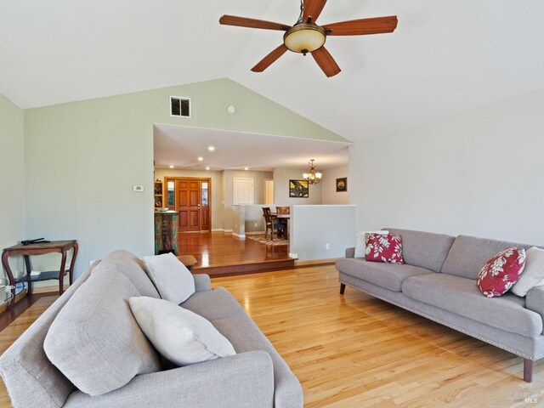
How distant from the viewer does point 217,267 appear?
486 cm

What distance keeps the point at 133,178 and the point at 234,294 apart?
7.52 ft

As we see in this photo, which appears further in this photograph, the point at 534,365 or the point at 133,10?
the point at 133,10

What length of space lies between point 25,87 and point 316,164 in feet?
22.9

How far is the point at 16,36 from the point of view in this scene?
2.51 m

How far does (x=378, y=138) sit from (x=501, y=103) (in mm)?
1998

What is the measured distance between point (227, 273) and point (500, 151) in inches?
167

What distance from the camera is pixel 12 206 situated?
357cm

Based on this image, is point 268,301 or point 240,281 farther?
point 240,281

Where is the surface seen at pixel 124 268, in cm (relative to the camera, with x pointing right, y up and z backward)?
(-95, -41, -184)

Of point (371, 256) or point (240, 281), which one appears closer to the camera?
point (371, 256)

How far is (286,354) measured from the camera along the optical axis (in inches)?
93.6

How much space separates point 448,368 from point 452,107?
10.6 ft

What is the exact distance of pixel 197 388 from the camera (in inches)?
42.6

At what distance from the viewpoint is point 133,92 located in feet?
14.0

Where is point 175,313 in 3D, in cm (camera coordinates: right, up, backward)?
(-42, -47, -124)

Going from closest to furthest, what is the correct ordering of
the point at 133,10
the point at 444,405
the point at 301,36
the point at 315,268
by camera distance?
the point at 444,405, the point at 301,36, the point at 133,10, the point at 315,268

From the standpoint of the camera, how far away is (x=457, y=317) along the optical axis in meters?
2.47

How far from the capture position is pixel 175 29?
10.1ft

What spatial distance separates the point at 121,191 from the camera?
14.0 feet

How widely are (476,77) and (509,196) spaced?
1437mm

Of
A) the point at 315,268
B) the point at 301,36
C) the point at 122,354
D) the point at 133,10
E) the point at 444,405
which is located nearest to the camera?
the point at 122,354

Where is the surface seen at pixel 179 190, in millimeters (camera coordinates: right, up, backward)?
(-3276, 468, -10195)
